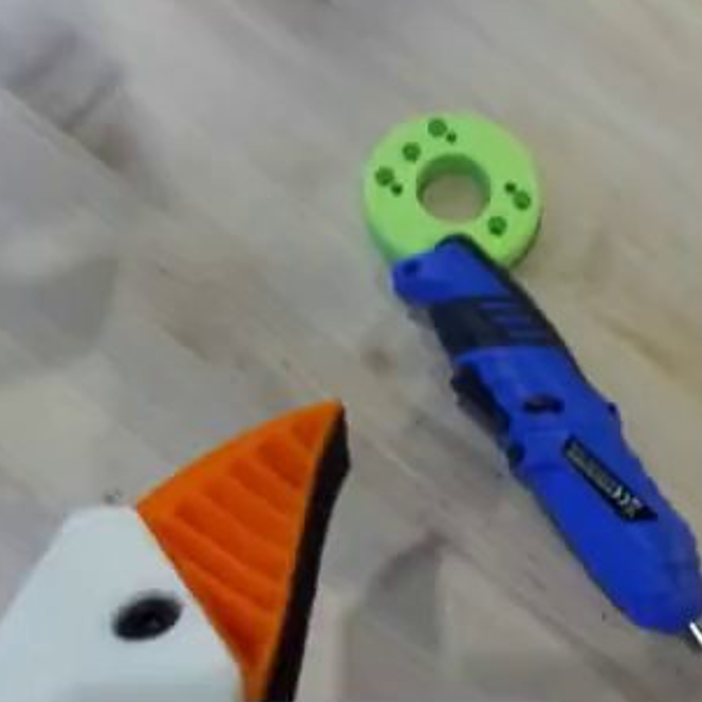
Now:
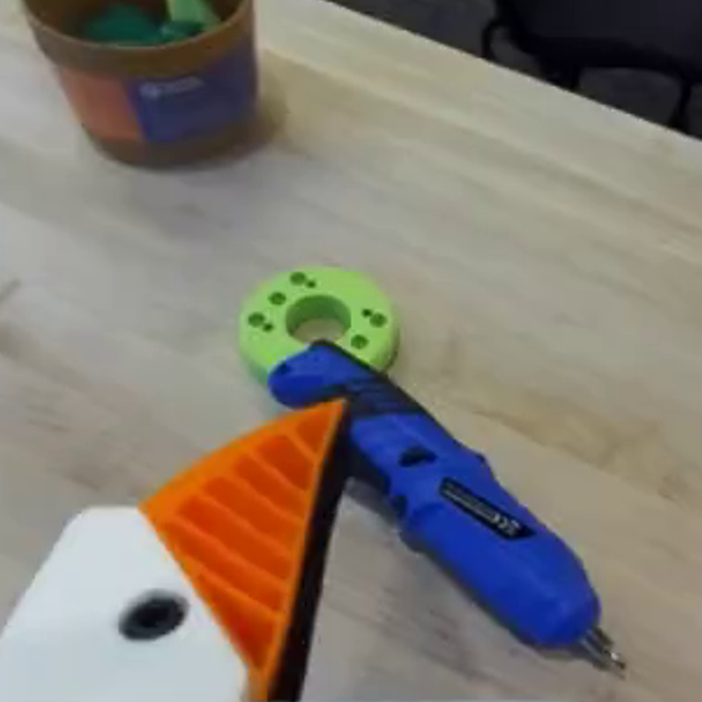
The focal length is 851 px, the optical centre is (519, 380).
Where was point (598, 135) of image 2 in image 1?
out of view
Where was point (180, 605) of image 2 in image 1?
on the gripper
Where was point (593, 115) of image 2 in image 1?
out of view
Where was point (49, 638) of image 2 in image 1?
on the gripper
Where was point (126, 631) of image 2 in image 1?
on the gripper
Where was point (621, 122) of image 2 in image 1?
out of view
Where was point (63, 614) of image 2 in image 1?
on the gripper
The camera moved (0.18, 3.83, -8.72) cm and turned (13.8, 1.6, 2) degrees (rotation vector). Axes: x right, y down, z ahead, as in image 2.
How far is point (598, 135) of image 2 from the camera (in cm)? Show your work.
Same point in image 1: out of view, so can't triangulate
Depth by eye ≈ 63.5 cm
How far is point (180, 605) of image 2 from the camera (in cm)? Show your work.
Same point in image 1: it moves with the camera, so can't triangulate
Depth by eye ≈ 12.0 cm
